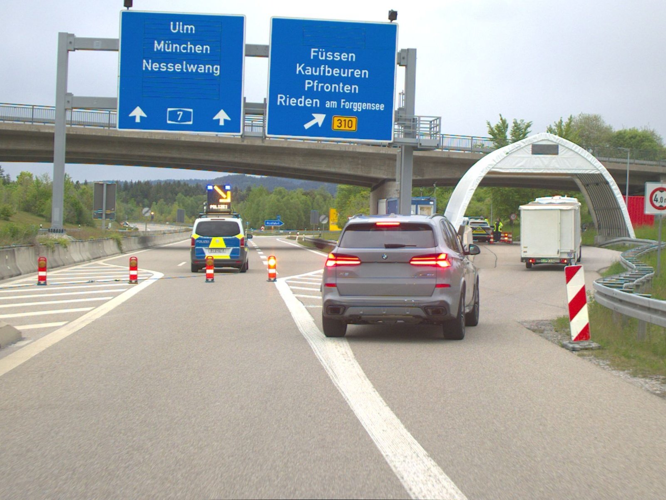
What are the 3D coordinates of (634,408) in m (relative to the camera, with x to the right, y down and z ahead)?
(2.64, 1.38, 12.55)

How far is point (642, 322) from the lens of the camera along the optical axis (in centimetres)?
1891

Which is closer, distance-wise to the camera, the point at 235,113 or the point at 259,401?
the point at 259,401

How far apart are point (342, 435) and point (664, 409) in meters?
3.37

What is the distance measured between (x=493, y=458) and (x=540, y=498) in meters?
1.54

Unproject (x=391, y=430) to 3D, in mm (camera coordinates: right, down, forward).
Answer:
(452, 1378, 10983)

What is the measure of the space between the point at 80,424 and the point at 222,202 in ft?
124

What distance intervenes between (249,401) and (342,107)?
157 ft

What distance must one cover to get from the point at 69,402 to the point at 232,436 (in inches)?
101

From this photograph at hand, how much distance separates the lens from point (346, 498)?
26.7 feet

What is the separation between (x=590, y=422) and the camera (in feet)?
38.0

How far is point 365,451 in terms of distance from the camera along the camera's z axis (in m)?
9.92

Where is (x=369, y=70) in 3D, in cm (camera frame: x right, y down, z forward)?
(152, -753, 6013)

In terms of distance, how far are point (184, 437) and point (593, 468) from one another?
3102 mm

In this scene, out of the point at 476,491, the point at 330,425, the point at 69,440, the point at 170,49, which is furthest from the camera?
the point at 170,49

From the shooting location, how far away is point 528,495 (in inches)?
327

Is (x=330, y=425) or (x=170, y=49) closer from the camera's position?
(x=330, y=425)

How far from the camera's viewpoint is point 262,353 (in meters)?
17.8

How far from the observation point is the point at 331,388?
45.7 feet

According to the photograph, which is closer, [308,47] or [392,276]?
[392,276]

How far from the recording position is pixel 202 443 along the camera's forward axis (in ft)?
33.7

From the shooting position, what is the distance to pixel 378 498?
8.20 m

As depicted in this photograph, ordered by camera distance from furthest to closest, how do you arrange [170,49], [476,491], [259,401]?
[170,49]
[259,401]
[476,491]
